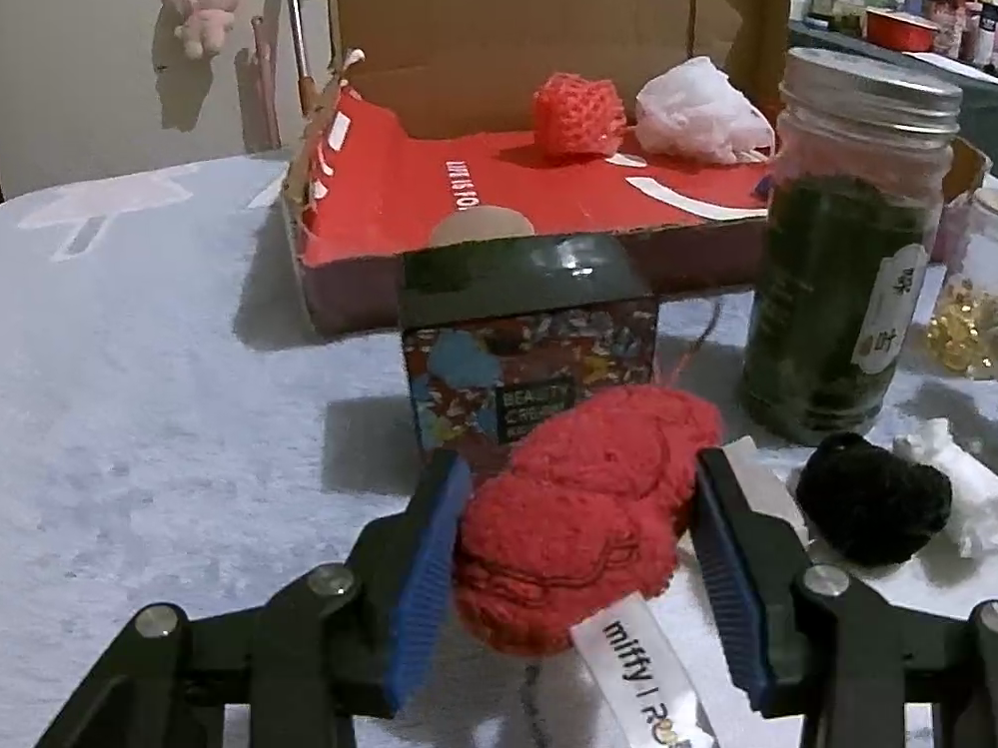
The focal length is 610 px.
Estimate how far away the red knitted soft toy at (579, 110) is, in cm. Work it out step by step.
Physical size: about 5.4 cm
Opposite edges: (579, 76), (579, 155)
Size in the image = 155 - 76 = 79 px
Distance from the camera = focal length * physical size / size in the image = 610 * 5.4 / 79 = 41.7 cm
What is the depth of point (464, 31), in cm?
42.2
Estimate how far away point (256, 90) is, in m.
1.125
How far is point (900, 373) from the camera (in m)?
0.236
